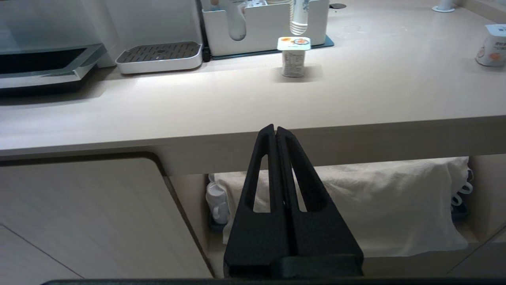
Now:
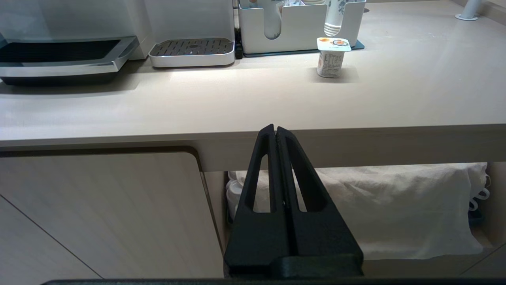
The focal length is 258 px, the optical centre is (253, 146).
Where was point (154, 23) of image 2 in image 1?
[121, 30]
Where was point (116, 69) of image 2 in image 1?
[78, 77]
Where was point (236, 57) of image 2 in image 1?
[203, 60]
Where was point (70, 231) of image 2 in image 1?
[48, 238]
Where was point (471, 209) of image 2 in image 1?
[455, 204]
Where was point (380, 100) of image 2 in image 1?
[341, 98]
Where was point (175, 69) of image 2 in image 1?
[143, 75]
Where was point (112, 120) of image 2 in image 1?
[72, 129]
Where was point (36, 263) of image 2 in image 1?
[21, 270]
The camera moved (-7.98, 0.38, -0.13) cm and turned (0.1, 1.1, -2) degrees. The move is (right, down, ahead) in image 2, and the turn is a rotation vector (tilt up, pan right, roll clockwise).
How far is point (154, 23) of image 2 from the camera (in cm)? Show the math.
In image 1: (121, 30)
Lens distortion: small
With the camera's turn undone = (121, 30) rotated by (-0.1, -1.1, 2) degrees = (119, 25)
Disparity in x = 119 - 154 = -35 px
Pixels from centre = 119 - 253 = -134 px
Depth = (focal length * move right - pixels from centre * move ahead) / disparity = (258 * (-7.98) - (-134) * (-0.13)) / (-35) = (-2058.84 - 17.42) / (-35) = -2076.26 / (-35) = 59.3 cm
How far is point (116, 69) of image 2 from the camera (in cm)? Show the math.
In image 1: (78, 77)
Lens distortion: small
With the camera's turn undone = (78, 77) rotated by (-0.1, -1.1, 2) degrees = (73, 70)
Disparity in x = 73 - 116 = -43 px
Pixels from centre = 73 - 253 = -180 px
Depth = (focal length * move right - pixels from centre * move ahead) / disparity = (258 * (-7.98) - (-180) * (-0.13)) / (-43) = (-2058.84 - 23.4) / (-43) = -2082.24 / (-43) = 48.4 cm
